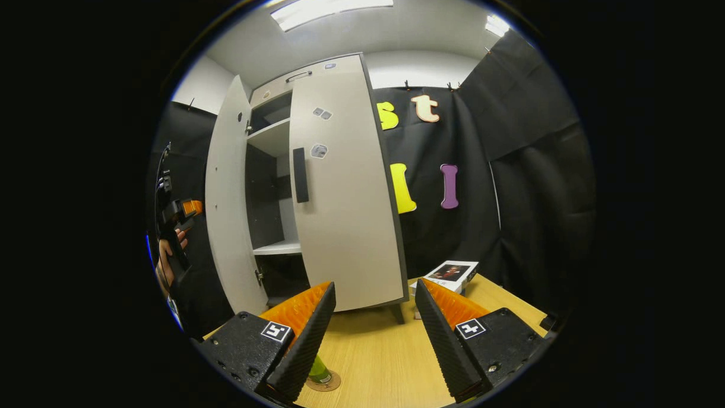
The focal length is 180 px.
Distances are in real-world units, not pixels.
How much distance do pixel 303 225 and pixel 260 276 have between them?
368mm

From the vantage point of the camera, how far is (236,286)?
1.258 ft

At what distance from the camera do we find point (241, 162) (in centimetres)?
52.5

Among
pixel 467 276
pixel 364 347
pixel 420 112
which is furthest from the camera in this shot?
pixel 420 112

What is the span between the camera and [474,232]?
0.864 metres

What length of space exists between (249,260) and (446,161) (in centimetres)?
106.1

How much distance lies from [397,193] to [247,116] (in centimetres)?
83.4

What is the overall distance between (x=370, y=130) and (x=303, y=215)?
0.898 ft

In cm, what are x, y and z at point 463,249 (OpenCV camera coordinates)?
(57.2, 27.8, 87.0)

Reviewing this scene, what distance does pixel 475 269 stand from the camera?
46.5 cm

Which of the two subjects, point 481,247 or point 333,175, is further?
point 481,247

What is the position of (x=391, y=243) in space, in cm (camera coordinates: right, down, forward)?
(6.3, 9.6, 38.3)

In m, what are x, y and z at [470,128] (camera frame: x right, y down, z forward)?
(0.659, -0.561, 0.859)

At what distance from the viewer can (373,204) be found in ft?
1.272

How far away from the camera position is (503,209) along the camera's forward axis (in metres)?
0.779

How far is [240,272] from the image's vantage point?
428 mm

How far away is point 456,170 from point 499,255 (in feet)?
2.178

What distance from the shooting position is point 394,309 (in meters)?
0.469

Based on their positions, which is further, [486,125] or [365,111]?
[486,125]

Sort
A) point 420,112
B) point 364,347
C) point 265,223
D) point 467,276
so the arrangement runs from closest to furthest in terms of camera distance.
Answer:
point 364,347 → point 467,276 → point 265,223 → point 420,112

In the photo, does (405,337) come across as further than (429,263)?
No

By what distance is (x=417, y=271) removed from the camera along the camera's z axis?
88.3 cm

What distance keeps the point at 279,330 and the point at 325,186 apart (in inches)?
13.91
